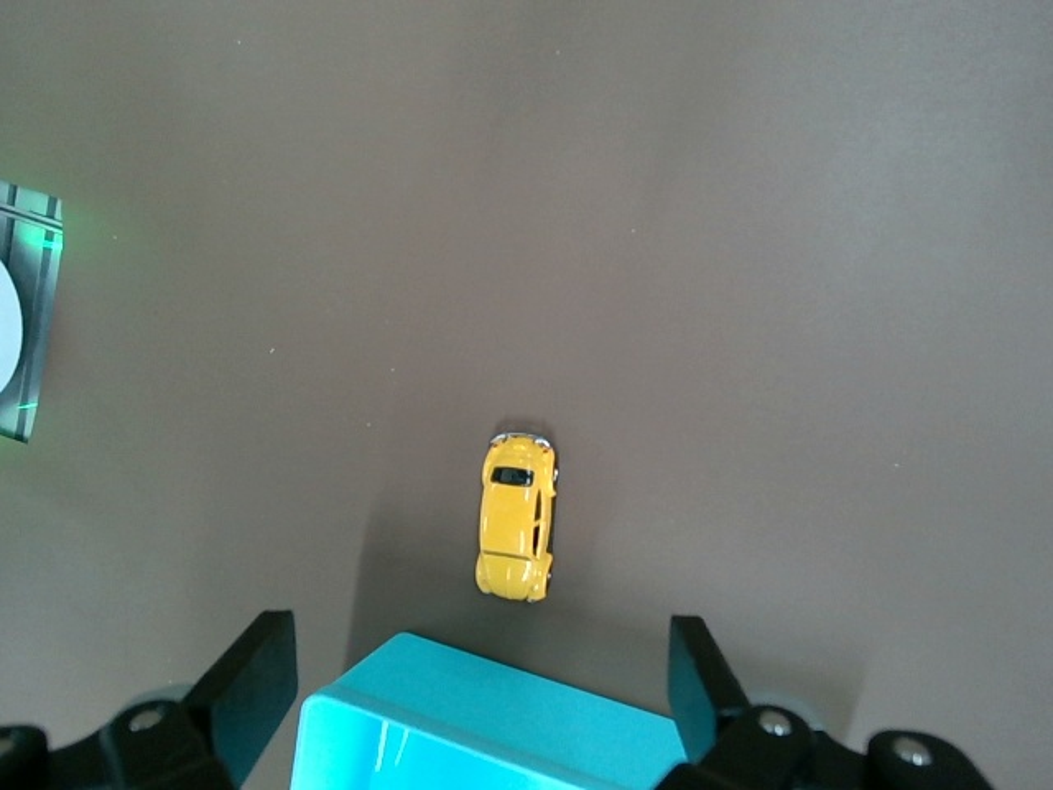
- In relation to the car, is the green light right or left in the image?
A) left B) right
- A
- With the gripper camera view in mind, would the car be narrower than 9 centimetres?
A) Yes B) No
- A
- Does the bin at (494,723) appear to the left or to the right of the green light in the frame?
A) right B) left
- A
